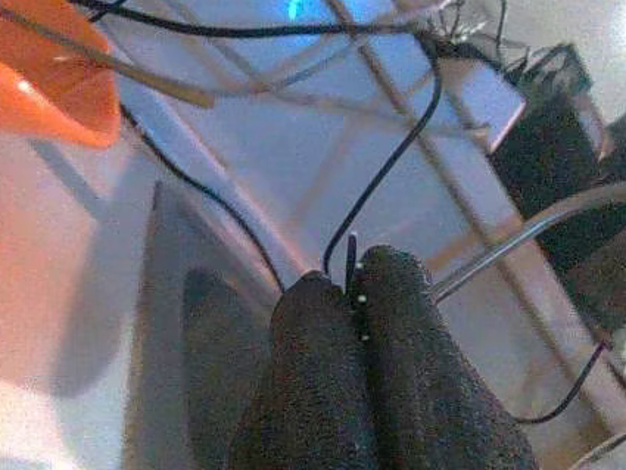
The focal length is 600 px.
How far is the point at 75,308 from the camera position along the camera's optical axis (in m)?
0.222

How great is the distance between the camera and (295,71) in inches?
20.00

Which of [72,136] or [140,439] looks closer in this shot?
[72,136]

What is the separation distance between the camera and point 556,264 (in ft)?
2.099

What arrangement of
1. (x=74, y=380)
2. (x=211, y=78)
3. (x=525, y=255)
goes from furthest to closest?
1. (x=525, y=255)
2. (x=211, y=78)
3. (x=74, y=380)

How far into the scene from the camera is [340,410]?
6.3 centimetres

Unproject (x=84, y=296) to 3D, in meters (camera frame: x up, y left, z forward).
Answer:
(-0.025, 0.092, 0.234)

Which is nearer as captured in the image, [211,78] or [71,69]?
[71,69]

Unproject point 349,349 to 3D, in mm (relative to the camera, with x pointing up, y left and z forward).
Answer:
(-14, -4, 72)

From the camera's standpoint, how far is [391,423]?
63 millimetres

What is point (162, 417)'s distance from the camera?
22.0 cm

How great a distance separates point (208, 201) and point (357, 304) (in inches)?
17.48

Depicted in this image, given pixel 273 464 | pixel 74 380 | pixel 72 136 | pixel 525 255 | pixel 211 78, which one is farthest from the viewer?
pixel 525 255

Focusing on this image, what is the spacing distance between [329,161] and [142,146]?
0.181 metres

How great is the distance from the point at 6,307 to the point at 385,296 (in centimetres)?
15.2

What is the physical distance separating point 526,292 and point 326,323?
602mm

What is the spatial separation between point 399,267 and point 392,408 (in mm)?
25

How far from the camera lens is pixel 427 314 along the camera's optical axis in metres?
0.076

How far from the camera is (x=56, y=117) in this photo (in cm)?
13.1

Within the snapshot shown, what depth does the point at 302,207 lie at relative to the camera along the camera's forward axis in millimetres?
564

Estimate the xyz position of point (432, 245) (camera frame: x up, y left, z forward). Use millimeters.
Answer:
(-12, -117, 590)

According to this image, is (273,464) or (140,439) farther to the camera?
(140,439)

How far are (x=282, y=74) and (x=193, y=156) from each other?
105 mm
